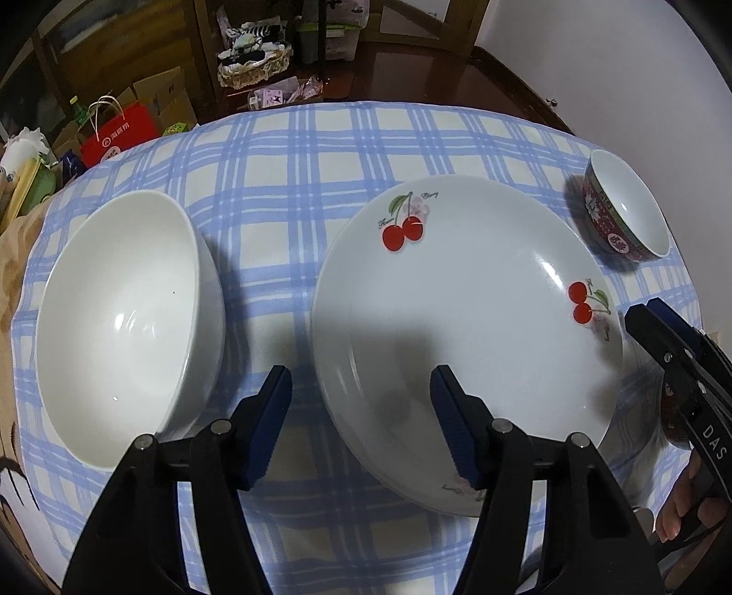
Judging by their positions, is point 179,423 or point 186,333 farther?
point 186,333

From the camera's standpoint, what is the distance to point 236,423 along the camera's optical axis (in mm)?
71

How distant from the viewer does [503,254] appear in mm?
162

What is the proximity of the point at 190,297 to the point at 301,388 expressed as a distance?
0.268 feet

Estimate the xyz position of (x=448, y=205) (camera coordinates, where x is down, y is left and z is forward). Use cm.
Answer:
(-5.6, -5.2, 15.8)

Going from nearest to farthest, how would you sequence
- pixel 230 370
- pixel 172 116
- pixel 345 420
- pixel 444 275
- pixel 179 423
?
pixel 179 423 < pixel 345 420 < pixel 230 370 < pixel 444 275 < pixel 172 116

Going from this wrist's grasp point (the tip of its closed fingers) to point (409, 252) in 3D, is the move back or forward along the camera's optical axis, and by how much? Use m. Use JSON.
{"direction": "forward", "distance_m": 0.025}

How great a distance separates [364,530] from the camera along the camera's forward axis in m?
0.10

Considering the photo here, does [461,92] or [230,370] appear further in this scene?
[461,92]

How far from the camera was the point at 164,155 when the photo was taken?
0.17 meters

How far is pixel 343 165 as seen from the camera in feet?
0.58

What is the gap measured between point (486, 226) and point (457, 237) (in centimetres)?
2.2

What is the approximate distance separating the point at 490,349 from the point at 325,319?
0.302ft

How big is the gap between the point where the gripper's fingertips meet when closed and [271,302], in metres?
0.06

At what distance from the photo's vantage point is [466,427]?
7.4 cm

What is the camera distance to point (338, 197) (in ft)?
0.54

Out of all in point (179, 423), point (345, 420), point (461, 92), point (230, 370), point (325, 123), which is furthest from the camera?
point (461, 92)

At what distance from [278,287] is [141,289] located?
0.298ft

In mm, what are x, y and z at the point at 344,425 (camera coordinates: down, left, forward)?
(50, 7, 103)

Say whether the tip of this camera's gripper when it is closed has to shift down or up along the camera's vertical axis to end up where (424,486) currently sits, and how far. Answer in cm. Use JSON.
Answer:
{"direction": "down", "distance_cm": 4.5}

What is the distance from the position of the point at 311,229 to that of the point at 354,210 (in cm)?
2.9

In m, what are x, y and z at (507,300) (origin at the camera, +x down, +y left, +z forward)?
(0.002, -0.087, 0.154)

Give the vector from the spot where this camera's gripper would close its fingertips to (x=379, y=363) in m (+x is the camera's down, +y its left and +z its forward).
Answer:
(-0.004, -0.008, 0.002)

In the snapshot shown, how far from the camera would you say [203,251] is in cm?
9.9

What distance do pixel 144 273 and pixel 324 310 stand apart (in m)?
0.12

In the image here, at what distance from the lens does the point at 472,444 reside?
0.07 metres

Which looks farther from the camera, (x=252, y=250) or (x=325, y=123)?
(x=325, y=123)
